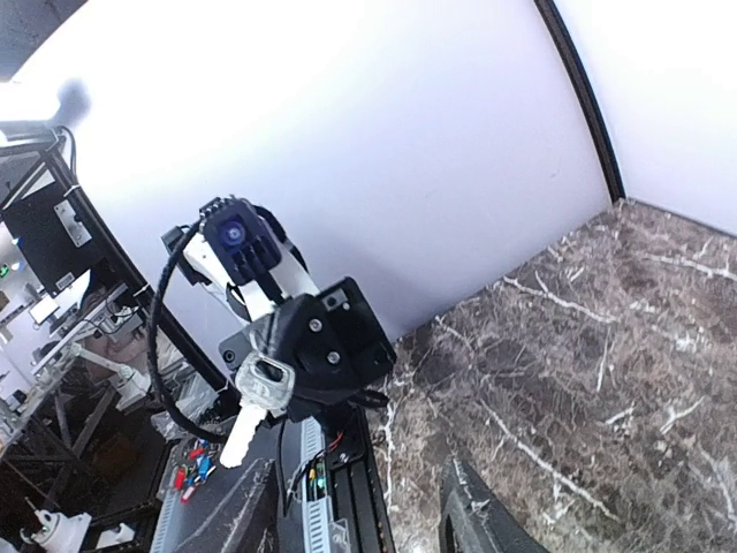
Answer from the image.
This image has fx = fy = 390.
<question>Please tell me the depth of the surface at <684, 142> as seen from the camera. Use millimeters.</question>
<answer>505</answer>
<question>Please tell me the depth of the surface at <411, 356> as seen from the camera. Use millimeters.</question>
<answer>721</answer>
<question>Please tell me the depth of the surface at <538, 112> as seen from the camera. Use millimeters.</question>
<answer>719</answer>
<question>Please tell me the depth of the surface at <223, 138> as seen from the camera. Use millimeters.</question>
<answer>664</answer>
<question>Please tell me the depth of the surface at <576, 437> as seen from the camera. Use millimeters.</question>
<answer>401</answer>
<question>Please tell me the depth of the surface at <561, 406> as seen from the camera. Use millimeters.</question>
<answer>452</answer>
